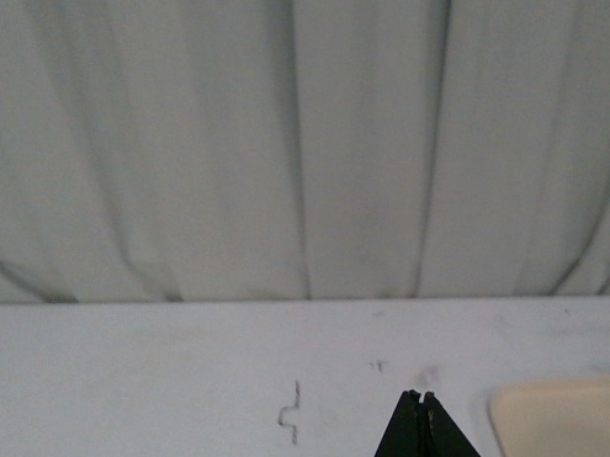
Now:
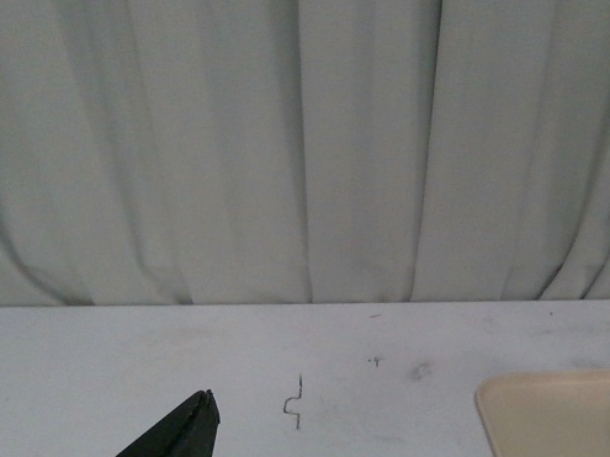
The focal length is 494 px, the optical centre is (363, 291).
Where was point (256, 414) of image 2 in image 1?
[249, 426]
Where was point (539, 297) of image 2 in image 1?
[553, 293]
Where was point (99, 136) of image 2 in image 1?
[72, 119]
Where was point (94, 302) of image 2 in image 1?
[76, 299]
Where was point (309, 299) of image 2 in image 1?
[308, 296]
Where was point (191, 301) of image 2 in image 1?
[181, 298]
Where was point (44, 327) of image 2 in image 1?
[23, 326]
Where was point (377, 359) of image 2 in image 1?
[380, 362]
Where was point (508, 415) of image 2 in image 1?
[523, 428]
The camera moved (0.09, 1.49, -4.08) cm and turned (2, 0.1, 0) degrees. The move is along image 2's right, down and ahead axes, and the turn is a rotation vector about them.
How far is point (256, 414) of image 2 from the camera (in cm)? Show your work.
Same point in image 1: (249, 426)
Lens distortion: small
With the camera's turn undone = (249, 426) rotated by (-2, -0.1, 0) degrees = (247, 445)
Disparity in y = 445 - 414 = 31 px
Pixels from centre = 445 - 291 = 154 px
Depth = (focal length * move down - pixels from centre * move ahead) / disparity = (494 * 1.49 - 154 * (-4.08)) / 31 = (736.06 - (-628.32)) / 31 = 1364.38 / 31 = 44.0 cm
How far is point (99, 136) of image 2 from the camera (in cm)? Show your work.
Same point in image 1: (72, 119)
Lens distortion: small
With the camera's turn undone = (72, 119) rotated by (-2, -0.1, 0) degrees = (74, 138)
Disparity in x = 74 - 99 = -25 px
Pixels from centre = 74 - 363 = -289 px
Depth = (focal length * move right - pixels from centre * move ahead) / disparity = (494 * 0.09 - (-289) * (-4.08)) / (-25) = (44.46 - 1179.12) / (-25) = -1134.66 / (-25) = 45.4 cm
